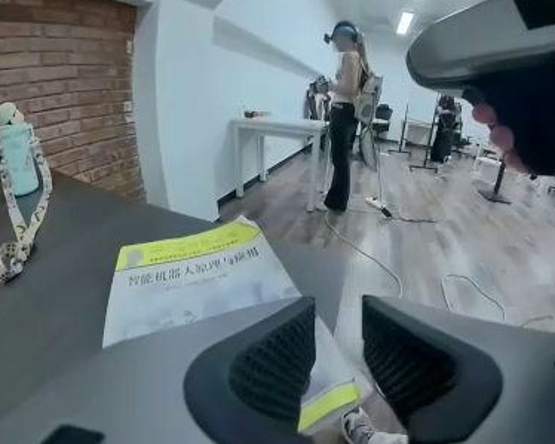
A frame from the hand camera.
| the person seen at <346, 116> distance to camera | 5.6 feet |
| viewer distance to the spot at pixel <202, 275> | 0.9 feet |
| viewer distance to the white table seen at <272, 131> | 6.4 feet |
